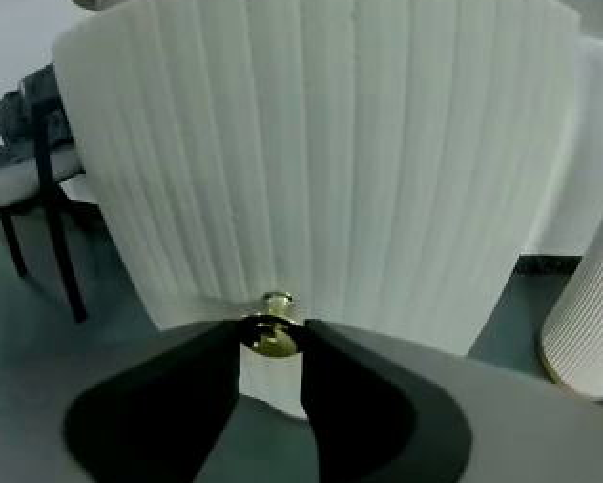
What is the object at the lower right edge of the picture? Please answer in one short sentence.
It is a white, ribbed object with a rounded base and a thin gold-coloured rim at the bottom.

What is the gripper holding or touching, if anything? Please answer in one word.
Knob

Do you think the surface at column 63, row 296 or the surface at column 434, row 203 is closer to the camera?
the surface at column 434, row 203

Need depth of the surface at column 426, row 172 from the camera.
0.097 metres

Tell me the distance between the camera and the small brass knob at column 270, row 321.
0.111 metres

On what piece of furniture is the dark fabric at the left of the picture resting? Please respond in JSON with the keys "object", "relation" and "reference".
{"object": "dark fabric", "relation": "on", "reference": "chair"}

